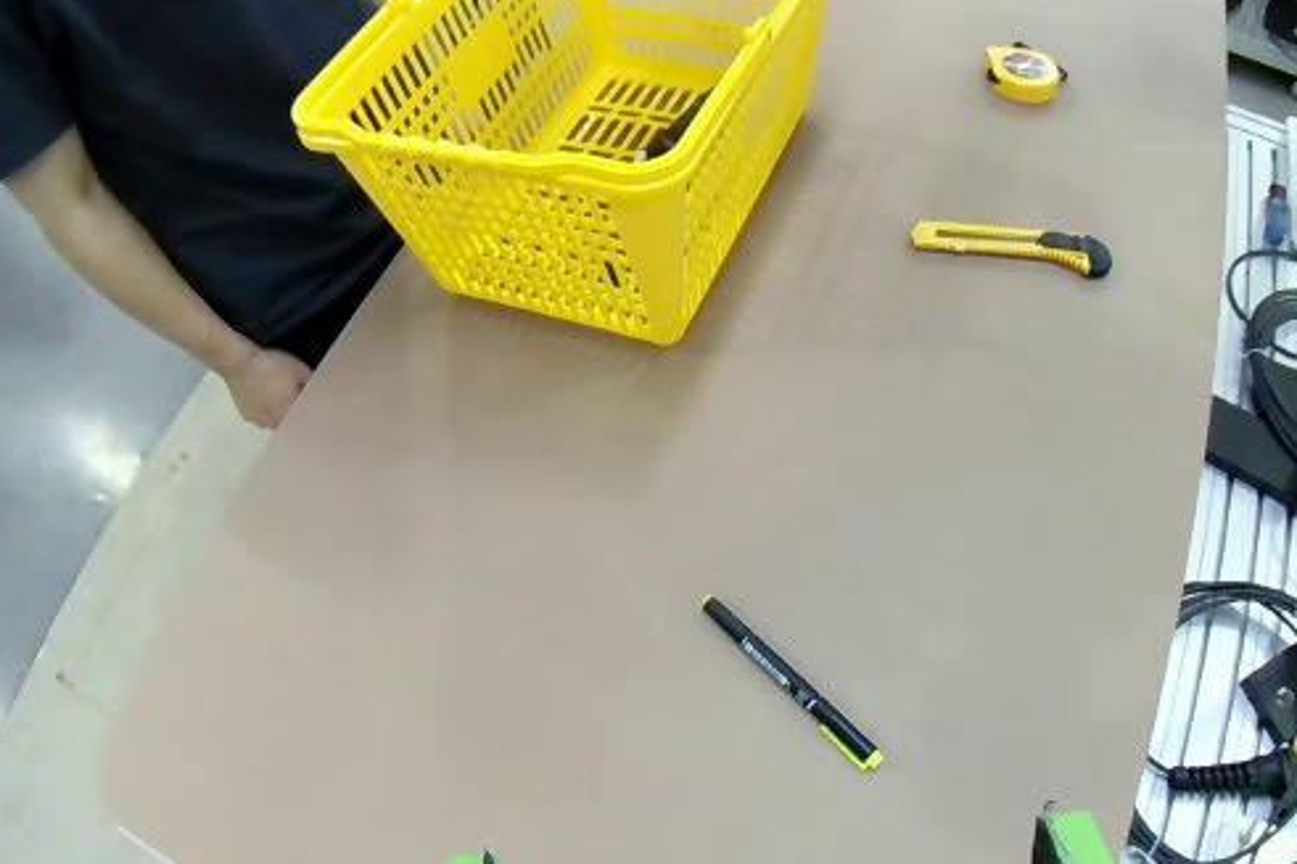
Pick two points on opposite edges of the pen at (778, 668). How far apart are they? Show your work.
True span ≈ 13.2 cm
Edges: (707, 597), (875, 765)
Span in pixels = √((875 - 707)² + (765 - 597)²) = 238 px
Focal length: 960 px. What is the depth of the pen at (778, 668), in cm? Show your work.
Distance = focal length · true span / span in pixels = 960 · 13.2 / 238 = 53.2 cm
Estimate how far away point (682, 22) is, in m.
0.693
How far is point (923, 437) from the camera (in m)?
0.578
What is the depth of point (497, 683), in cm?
53.3
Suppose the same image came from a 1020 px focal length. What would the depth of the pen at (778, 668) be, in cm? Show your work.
Distance = focal length · true span / span in pixels = 1020 · 13.2 / 238 = 56.6 cm
